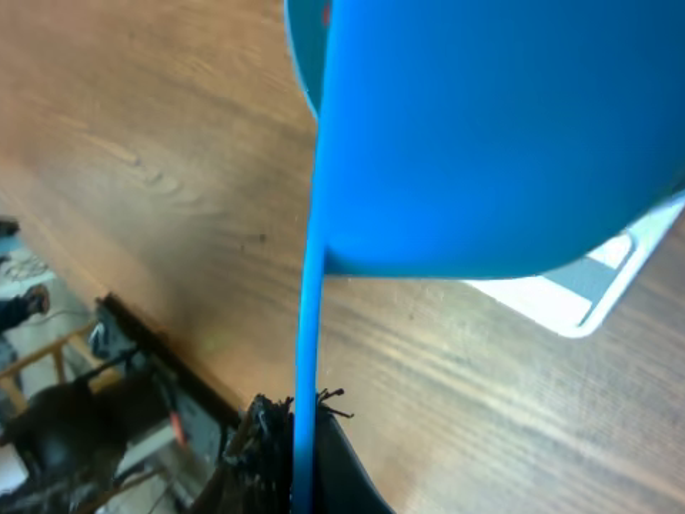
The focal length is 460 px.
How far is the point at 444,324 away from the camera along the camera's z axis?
0.299 meters

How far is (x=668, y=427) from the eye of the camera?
0.241 m

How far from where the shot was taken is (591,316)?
0.761 ft

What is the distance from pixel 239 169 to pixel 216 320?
16.1 centimetres

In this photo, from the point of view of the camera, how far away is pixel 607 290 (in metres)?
0.222

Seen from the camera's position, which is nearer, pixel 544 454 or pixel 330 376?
pixel 544 454

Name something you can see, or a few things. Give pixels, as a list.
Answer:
- scoop (507,129)

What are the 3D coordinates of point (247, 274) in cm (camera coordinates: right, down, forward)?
(-8.4, 1.6, 40.0)

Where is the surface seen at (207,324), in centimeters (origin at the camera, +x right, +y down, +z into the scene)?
(-13.7, 6.9, 45.9)

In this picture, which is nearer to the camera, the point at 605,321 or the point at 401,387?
the point at 605,321

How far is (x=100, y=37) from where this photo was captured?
17.06 inches

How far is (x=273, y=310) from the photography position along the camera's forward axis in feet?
1.285

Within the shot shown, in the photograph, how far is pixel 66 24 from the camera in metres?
0.464

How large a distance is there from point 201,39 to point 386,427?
1.087 ft

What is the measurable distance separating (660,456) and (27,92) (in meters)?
0.721

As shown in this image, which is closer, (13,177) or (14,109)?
(14,109)

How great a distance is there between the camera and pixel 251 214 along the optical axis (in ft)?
1.227

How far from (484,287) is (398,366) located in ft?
0.321
